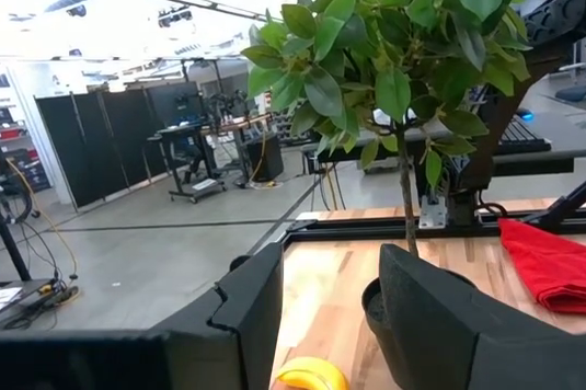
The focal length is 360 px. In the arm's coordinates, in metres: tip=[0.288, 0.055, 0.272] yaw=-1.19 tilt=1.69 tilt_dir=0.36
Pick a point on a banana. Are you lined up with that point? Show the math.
Banana: pixel (308, 373)
Where the gripper would land if lowered vertically: below the image
Offset right in the image ≈ -0.048 m
Offset up in the image ≈ 0.282 m
Image right, in the arm's axes = (cos(yaw), sin(yaw)) = (cos(-1.19), sin(-1.19)) = (0.372, -0.928)
Image up, in the arm's axes = (-sin(yaw), cos(yaw)) = (0.928, 0.372)
Move = offset right · image right + offset up · image up = -0.048 · (0.372, -0.928) + 0.282 · (0.928, 0.372) = (0.244, 0.149) m
Target = tip + move = (0.288, 0.055) + (0.244, 0.149) = (0.532, 0.204) m
Distance to move = √(0.244² + 0.149²) = 0.286 m
Lined up (within 0.02 m)? 0.286 ≥ 0.02, so no
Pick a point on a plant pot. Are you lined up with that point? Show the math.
Plant pot: pixel (374, 304)
Where the gripper would land if lowered vertically: below the image
Offset right in the image ≈ 0.048 m
Offset up in the image ≈ 0.301 m
Image right, in the arm's axes = (cos(yaw), sin(yaw)) = (cos(-1.19), sin(-1.19)) = (0.372, -0.928)
Image up, in the arm's axes = (-sin(yaw), cos(yaw)) = (0.928, 0.372)
Move = offset right · image right + offset up · image up = 0.048 · (0.372, -0.928) + 0.301 · (0.928, 0.372) = (0.297, 0.067) m
Target = tip + move = (0.288, 0.055) + (0.297, 0.067) = (0.585, 0.122) m
Distance to move = √(0.297² + 0.067²) = 0.304 m
Lined up (within 0.02 m)? 0.304 ≥ 0.02, so no
